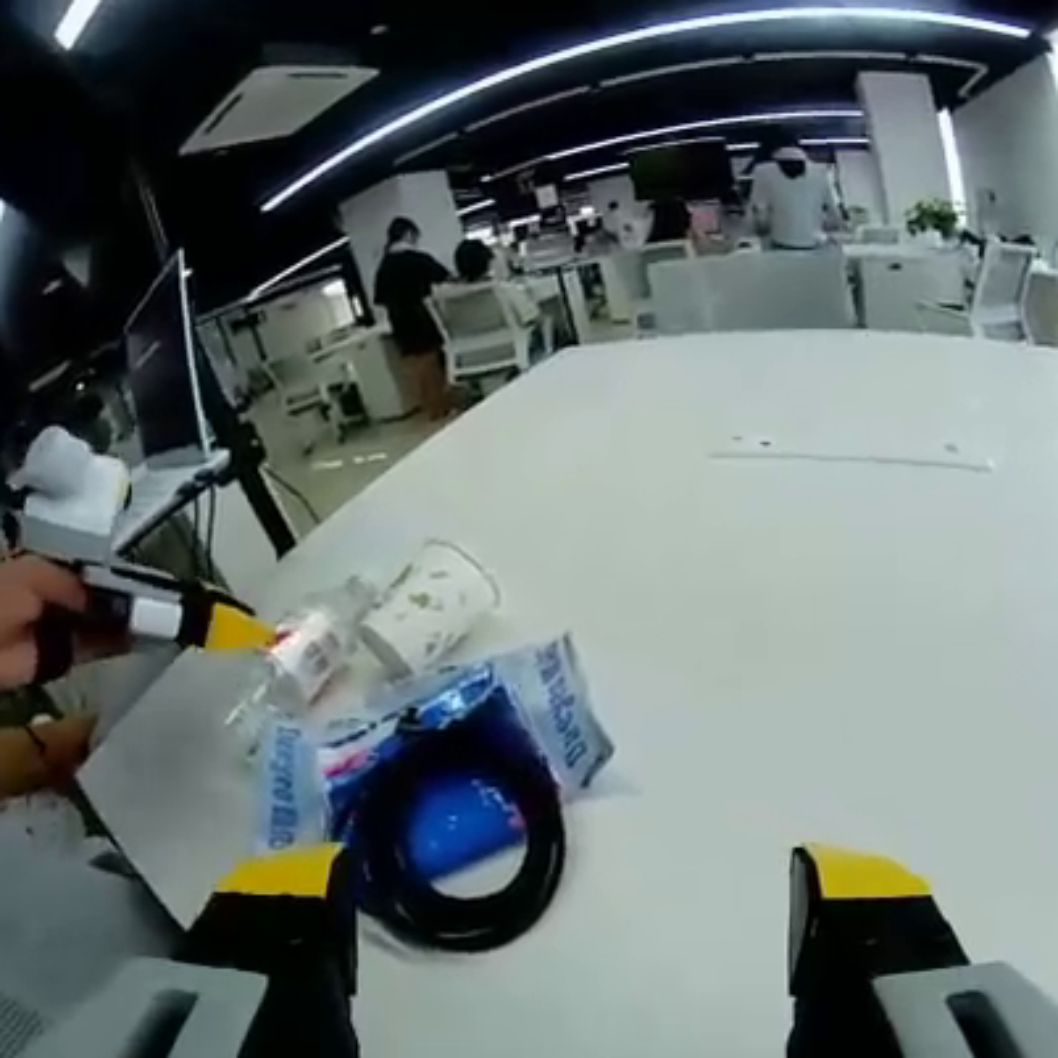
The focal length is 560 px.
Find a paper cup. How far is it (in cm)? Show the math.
Location: (440, 596)
Edge pixels: (396, 582), (457, 643)
Size in the image = √((457 - 396)² + (643 - 582)²) = 86 px
Real size ≈ 5.7 cm
Depth = focal length · real size / size in the image = 560 · 5.7 / 86 = 37.1 cm
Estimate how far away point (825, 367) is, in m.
0.697
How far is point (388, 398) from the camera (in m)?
4.045
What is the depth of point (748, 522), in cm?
41.7
